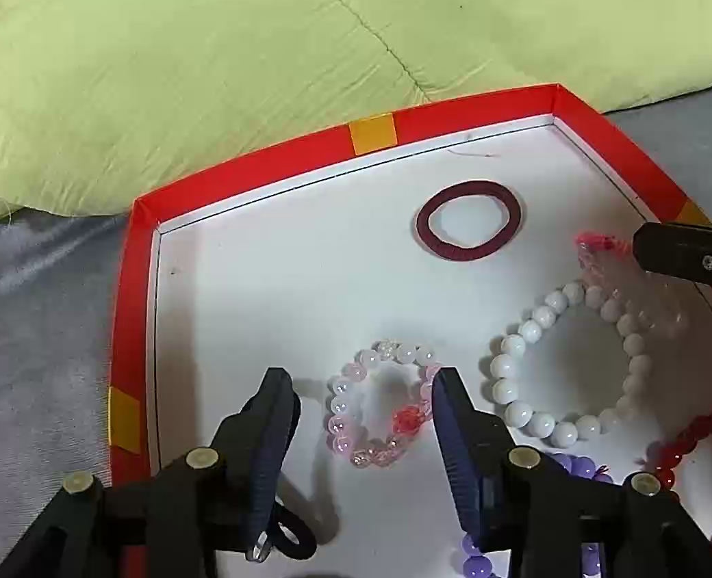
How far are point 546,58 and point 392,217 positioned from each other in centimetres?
14.8

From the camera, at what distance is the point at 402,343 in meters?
0.167

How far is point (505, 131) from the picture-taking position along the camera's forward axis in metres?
0.230

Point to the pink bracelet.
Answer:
(383, 403)

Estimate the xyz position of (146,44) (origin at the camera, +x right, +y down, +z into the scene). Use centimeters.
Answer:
(-10.9, -12.5, 17.0)

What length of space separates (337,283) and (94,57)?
17.7 centimetres

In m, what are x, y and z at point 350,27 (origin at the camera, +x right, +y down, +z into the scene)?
(-0.003, -0.139, 0.193)

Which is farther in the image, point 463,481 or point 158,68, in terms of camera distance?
point 158,68

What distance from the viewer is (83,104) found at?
6.86 inches

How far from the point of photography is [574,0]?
0.656 ft

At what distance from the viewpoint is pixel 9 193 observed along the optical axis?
185 mm

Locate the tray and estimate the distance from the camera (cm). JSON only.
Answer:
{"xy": [140, 293], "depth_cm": 19.0}

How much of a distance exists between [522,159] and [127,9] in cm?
23.5

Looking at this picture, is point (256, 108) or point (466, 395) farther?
point (256, 108)

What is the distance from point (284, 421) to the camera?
10.4cm

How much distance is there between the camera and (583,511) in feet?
0.216

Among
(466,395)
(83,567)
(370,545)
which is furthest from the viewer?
(370,545)

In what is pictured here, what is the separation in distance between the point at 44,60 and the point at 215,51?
0.102 metres

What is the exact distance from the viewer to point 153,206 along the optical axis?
0.215 metres
